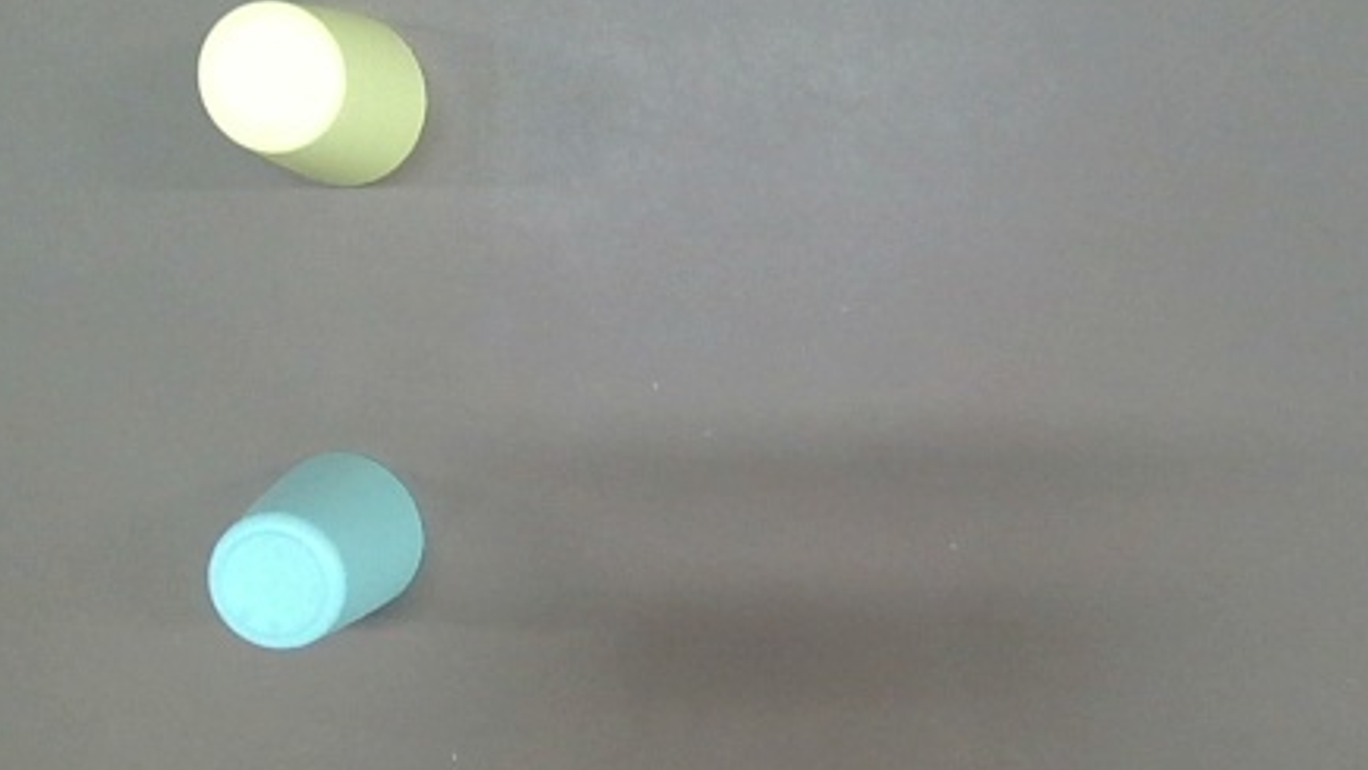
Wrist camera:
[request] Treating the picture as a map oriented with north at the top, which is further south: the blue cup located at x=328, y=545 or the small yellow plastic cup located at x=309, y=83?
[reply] The blue cup.
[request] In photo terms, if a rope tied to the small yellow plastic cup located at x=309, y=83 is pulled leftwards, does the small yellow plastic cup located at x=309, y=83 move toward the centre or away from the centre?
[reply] Away from the centre.
